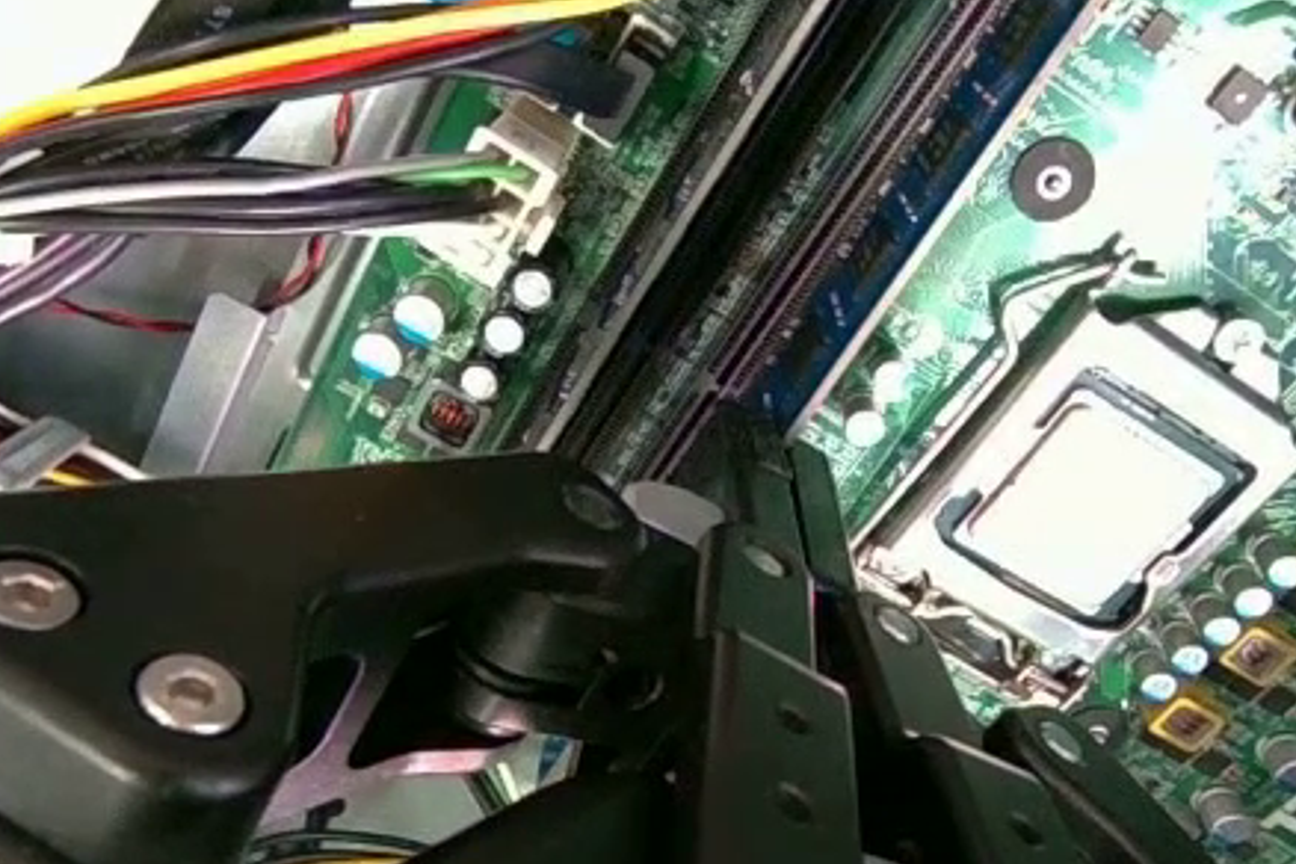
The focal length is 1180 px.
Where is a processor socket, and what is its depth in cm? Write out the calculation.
Position in the image: (1119, 457)
Edges: (980, 619), (1209, 348)
Span in the image = √((1209 − 980)² + (619 − 348)²) = 355 px
True span ≈ 5.7 cm
Distance from the camera = focal length × true span / span in the image = 1180 × 5.7 / 355 = 18.9 cm
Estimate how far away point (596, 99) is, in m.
0.14
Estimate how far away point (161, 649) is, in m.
0.08
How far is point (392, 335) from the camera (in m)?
0.18
